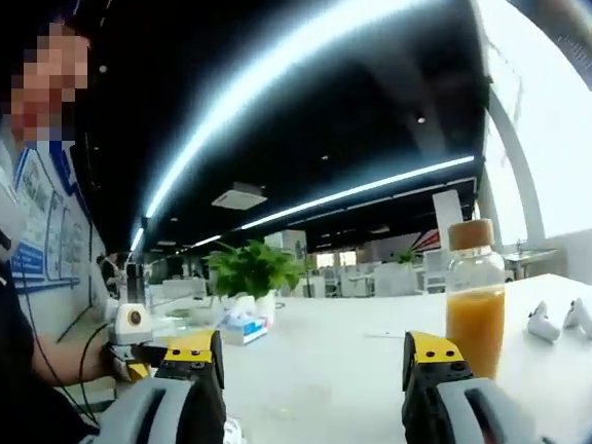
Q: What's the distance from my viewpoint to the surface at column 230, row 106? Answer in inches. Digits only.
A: 89.2
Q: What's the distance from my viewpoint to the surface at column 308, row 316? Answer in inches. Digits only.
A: 32.8
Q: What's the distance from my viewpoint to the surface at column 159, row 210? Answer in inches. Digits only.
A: 182.9
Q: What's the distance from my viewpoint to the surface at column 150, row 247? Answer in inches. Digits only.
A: 221.0
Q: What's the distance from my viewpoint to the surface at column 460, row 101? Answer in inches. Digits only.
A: 76.8
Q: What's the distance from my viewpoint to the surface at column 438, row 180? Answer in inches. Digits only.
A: 157.5
